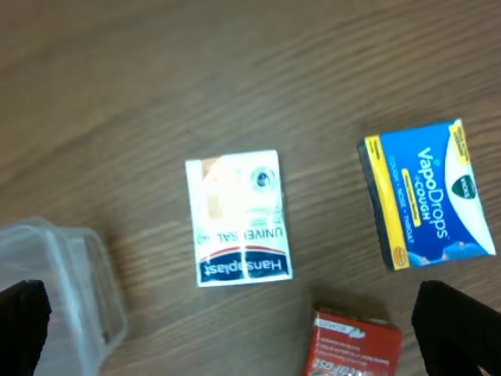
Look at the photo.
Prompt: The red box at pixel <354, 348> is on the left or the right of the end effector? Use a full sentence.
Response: To grasp the red box at pixel <354, 348>, the jaws have to slide right.

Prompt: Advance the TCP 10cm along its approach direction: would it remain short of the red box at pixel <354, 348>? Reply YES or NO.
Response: YES

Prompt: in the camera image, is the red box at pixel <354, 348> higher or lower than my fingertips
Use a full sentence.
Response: The red box at pixel <354, 348> is lower in the camera image.

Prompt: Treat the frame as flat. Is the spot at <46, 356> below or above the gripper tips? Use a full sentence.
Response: The spot at <46, 356> appears below the gripper tips in the frame.

